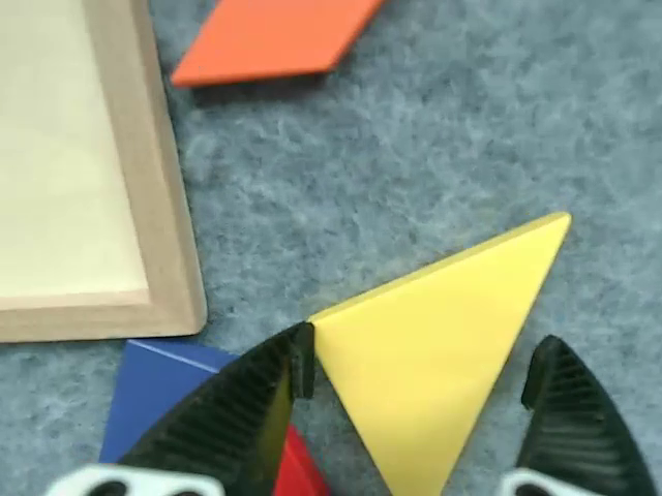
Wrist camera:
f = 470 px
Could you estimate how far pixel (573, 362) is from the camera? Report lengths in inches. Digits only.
4.0
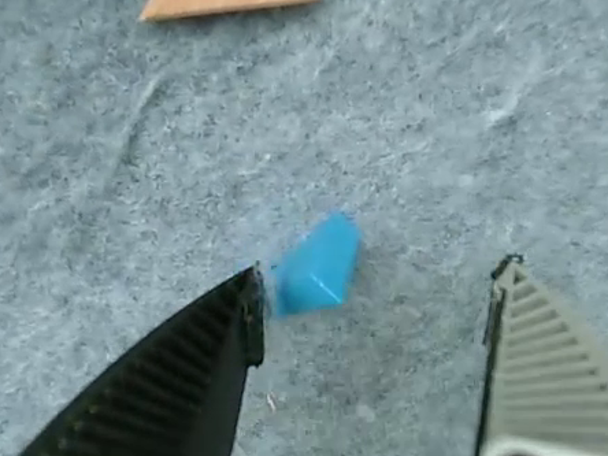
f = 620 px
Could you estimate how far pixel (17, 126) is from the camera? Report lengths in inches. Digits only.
5.1
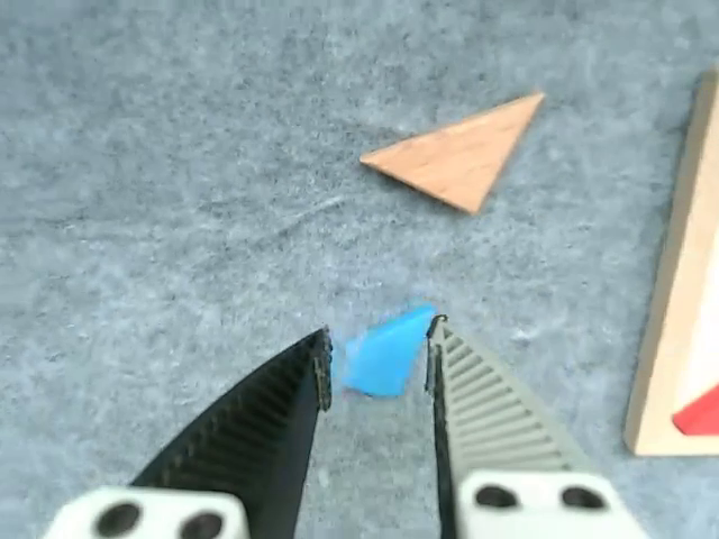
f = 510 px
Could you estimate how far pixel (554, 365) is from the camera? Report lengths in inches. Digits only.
6.6
